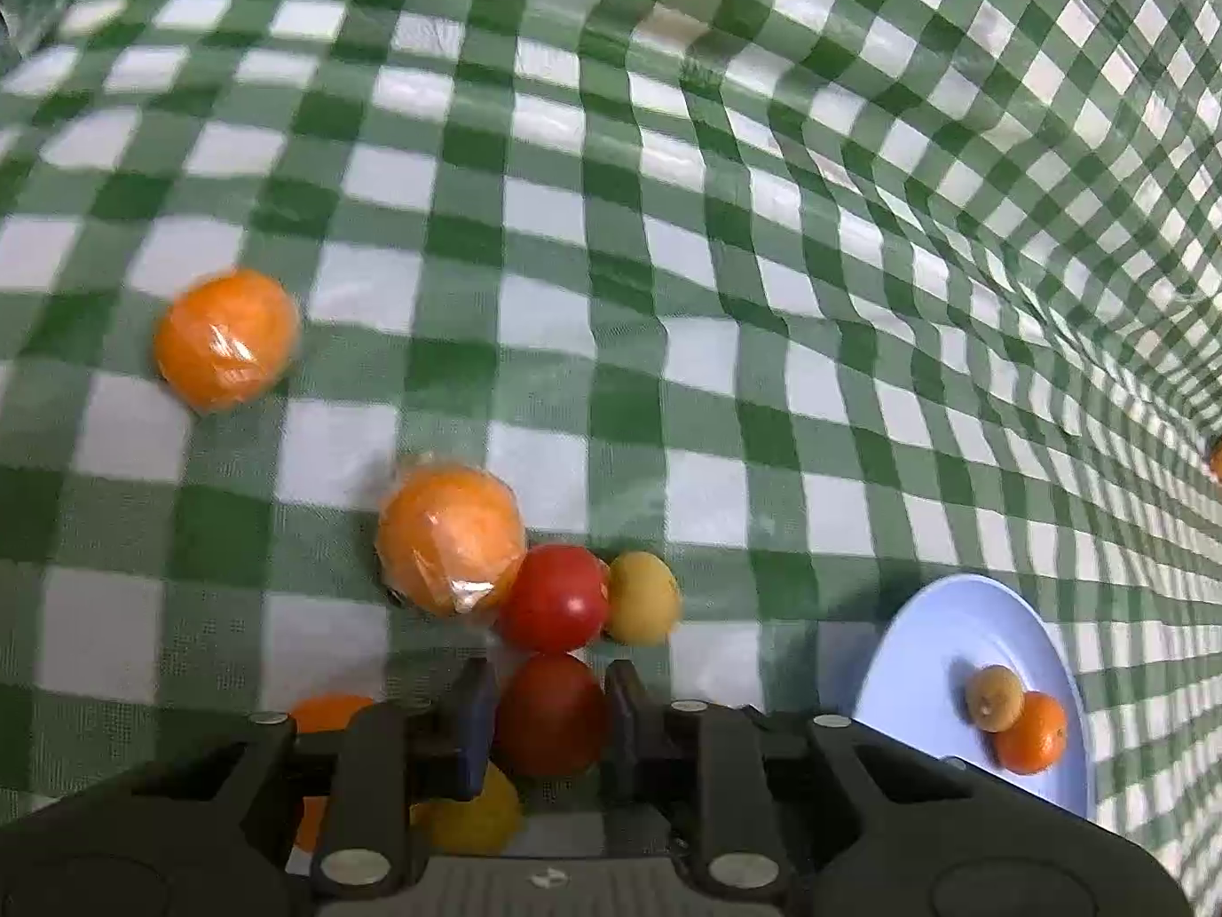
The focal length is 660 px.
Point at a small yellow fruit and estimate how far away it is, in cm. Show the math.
Position in the image: (642, 586)
Endpoints: (642, 644), (646, 552)
Size in pixels = sqrt((646 - 642)^2 + (644 - 552)^2) = 92 px
Real size ≈ 2.6 cm
Depth = focal length * real size / size in pixels = 660 * 2.6 / 92 = 18.7 cm
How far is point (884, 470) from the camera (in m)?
0.256
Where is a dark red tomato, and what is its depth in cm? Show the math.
Position in the image: (554, 610)
Endpoints: (506, 598), (608, 598)
Size in pixels = 608 - 506 = 102 px
Real size ≈ 2.6 cm
Depth = focal length * real size / size in pixels = 660 * 2.6 / 102 = 16.8 cm
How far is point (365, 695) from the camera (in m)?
0.156
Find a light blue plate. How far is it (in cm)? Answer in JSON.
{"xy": [958, 626], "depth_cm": 23.4}
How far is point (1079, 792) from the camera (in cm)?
22.1
